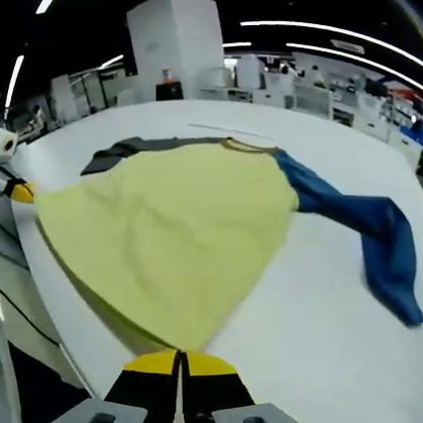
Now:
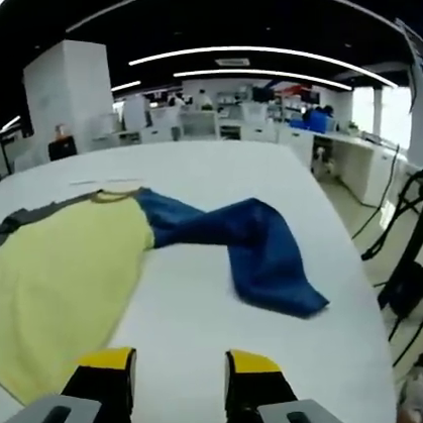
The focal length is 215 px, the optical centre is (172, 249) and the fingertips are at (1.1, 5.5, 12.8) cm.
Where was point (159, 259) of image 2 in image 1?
[302, 224]
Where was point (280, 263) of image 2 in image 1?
[403, 269]
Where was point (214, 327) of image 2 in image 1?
[348, 309]
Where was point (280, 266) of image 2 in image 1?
[402, 271]
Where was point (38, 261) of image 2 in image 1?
[166, 190]
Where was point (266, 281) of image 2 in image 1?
[391, 281]
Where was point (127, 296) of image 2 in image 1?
[273, 249]
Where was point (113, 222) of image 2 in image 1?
[251, 173]
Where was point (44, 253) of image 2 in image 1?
[174, 184]
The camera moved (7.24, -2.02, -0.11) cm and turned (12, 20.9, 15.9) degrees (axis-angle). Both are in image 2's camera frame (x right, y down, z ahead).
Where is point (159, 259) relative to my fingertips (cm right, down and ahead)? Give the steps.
In image 1: (302, 224)
Lens distortion: too large to triangulate
Depth: about 25.6 cm
Right of the camera = (x - centre x) * depth / focal length = (159 - 172) * 25.6 / 215 = -1.5 cm
Down from the camera = (y - centre y) * depth / focal length = (259 - 249) * 25.6 / 215 = 1.2 cm
From the fingertips = (right, down, depth) - fingertips = (-1.5, 1.2, 25.6) - (1.1, 5.5, 12.8) = (-2.6, -4.3, 12.8) cm
Is that point where the fingertips would close? no
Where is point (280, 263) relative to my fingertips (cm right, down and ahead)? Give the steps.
In image 1: (403, 269)
Lens distortion: too large to triangulate
Depth: about 20.3 cm
Right of the camera: about 11.2 cm
Down from the camera: about 1.5 cm
From the fingertips = (right, down, depth) - fingertips = (11.2, 1.5, 20.3) - (1.1, 5.5, 12.8) = (10.1, -4.0, 7.5) cm
Is that point where the fingertips would close? no
